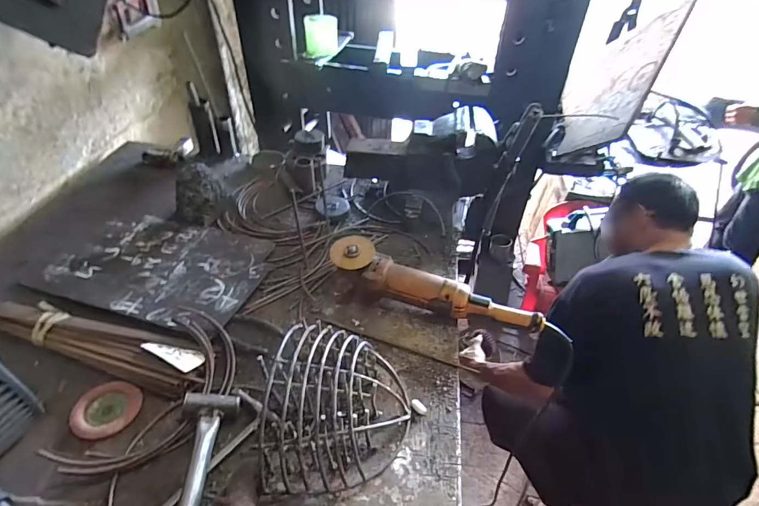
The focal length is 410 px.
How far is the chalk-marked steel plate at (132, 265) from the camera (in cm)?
78.1
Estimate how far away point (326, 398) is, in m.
0.493
